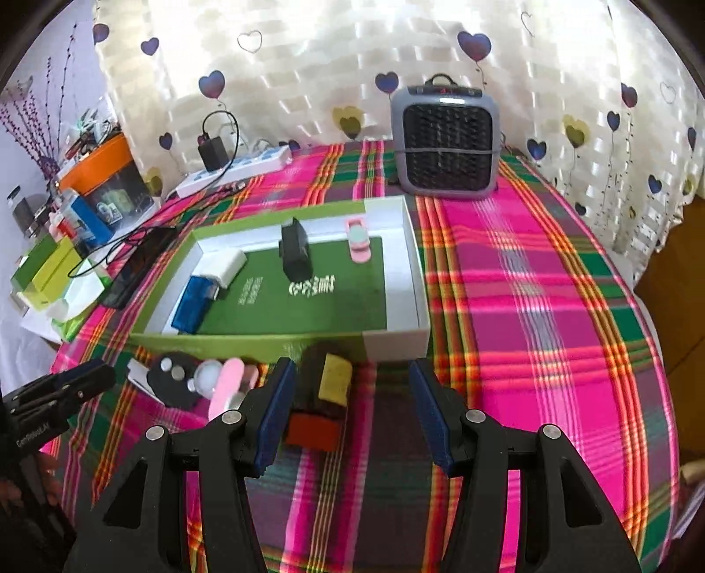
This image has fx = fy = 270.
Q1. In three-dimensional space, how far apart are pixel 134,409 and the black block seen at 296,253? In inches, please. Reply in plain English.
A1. Around 8.0 inches.

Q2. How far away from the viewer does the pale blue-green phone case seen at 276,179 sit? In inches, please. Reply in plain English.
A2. I don't see a pale blue-green phone case.

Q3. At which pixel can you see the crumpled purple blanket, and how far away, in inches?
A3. I don't see any crumpled purple blanket in this image.

